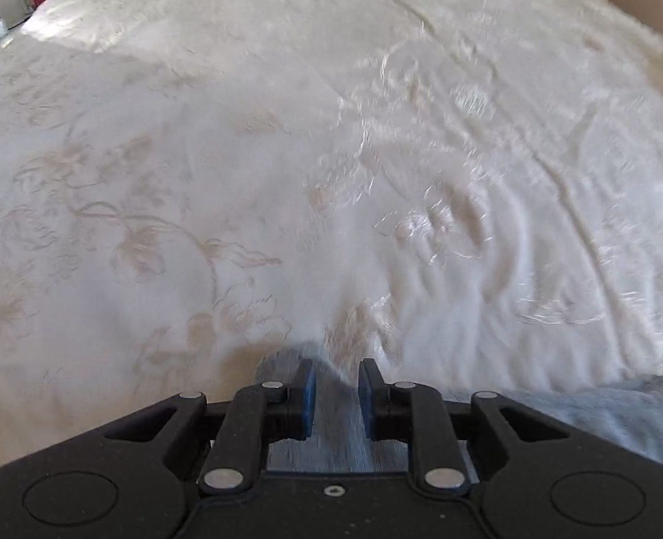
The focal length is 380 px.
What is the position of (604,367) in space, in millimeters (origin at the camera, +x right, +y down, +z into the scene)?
(182, 64, 194)

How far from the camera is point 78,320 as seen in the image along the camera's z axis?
0.21 m

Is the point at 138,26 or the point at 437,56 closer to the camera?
the point at 437,56

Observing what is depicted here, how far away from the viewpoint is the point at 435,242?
240mm

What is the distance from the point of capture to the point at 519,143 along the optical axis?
29.8 cm

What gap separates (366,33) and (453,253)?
0.33 metres

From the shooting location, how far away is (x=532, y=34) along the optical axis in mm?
448

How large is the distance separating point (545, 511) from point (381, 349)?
0.511 feet

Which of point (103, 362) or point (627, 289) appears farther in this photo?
point (627, 289)

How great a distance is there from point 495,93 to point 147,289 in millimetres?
373

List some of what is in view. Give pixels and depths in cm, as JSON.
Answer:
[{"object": "embroidered bedspread", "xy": [281, 153], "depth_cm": 27.9}]

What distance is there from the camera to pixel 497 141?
0.30 meters

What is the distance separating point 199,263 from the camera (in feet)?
0.75

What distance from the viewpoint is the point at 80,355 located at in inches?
7.74

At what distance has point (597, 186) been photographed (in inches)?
11.02

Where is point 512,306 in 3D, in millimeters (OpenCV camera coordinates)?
(115, 23, 218)

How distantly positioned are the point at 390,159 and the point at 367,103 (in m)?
0.08

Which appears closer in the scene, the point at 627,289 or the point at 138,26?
the point at 627,289
